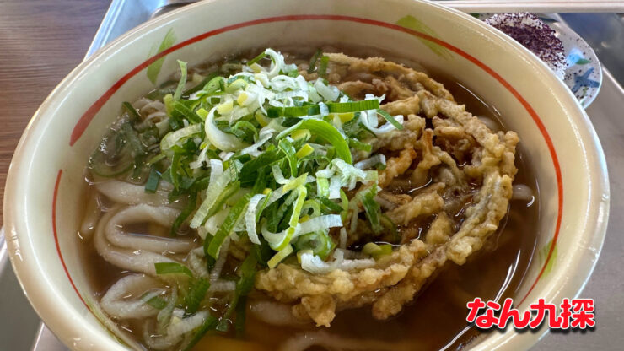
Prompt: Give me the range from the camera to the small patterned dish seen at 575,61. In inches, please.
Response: Somewhere near 12.1 inches.

